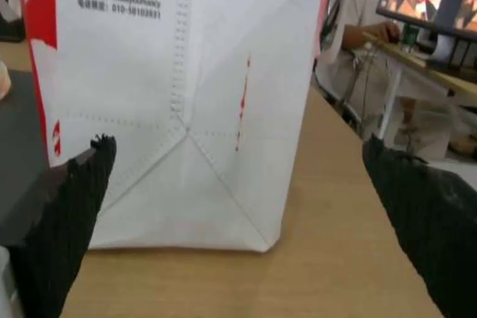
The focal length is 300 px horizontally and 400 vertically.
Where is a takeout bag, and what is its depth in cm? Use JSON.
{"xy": [172, 34], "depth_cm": 21.8}
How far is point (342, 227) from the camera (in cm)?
35.3
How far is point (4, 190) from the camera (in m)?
0.308
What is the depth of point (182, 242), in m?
0.276
